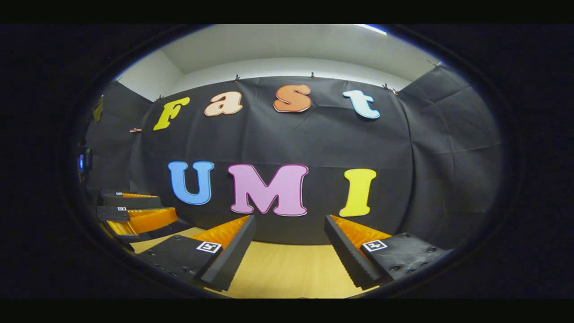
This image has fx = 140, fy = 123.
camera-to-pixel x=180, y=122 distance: 58.1 cm
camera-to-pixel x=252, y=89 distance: 64.3 cm
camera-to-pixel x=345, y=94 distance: 57.5 cm
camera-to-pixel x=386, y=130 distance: 54.8 cm
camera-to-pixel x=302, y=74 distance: 68.9 cm
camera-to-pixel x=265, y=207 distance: 61.6 cm
